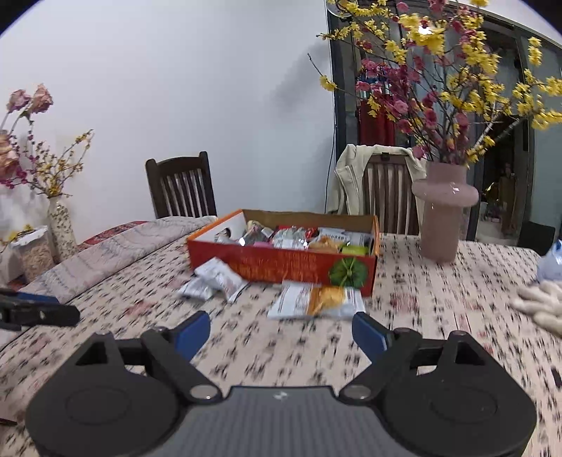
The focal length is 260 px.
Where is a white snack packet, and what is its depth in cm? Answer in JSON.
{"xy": [295, 302], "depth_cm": 35.0}
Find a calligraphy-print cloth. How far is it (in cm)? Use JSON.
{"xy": [248, 348], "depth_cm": 28.9}
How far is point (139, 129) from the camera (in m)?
0.85
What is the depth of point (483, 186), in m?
2.68
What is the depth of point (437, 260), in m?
0.47
